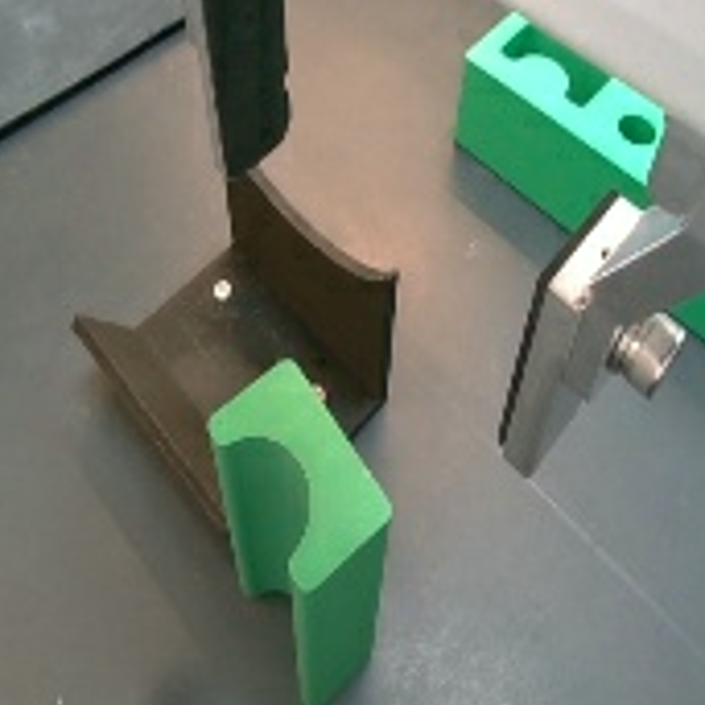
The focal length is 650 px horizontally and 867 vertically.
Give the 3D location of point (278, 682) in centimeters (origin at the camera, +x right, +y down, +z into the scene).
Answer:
(-3.2, 10.7, 27.3)

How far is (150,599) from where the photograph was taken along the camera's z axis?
0.946ft

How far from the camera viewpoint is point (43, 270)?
380 millimetres

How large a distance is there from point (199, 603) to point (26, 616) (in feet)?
0.255

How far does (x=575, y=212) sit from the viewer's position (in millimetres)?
393

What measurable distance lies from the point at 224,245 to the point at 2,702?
8.53 inches

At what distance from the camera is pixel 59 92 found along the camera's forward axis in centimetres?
44.8

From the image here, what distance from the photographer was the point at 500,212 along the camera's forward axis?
16.21 inches

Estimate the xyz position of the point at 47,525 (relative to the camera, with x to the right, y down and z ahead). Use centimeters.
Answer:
(-14.6, 6.2, 30.4)

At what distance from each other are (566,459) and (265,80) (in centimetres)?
23.9

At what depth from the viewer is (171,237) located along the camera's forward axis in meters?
0.394

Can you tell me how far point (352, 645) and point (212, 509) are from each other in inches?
2.88

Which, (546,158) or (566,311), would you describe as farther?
(546,158)

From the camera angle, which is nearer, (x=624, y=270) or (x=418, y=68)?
(x=624, y=270)

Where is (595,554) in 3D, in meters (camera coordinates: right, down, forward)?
(0.116, 0.073, 0.304)

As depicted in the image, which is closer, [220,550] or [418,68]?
[220,550]

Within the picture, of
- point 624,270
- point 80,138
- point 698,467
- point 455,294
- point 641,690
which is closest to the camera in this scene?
point 624,270

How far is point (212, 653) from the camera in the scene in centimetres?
27.8

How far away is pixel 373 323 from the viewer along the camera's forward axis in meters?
0.305

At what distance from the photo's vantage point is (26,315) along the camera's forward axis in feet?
1.192

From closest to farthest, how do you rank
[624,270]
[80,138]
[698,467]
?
[624,270]
[698,467]
[80,138]

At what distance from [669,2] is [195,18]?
0.097m

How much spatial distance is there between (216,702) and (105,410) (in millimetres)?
133
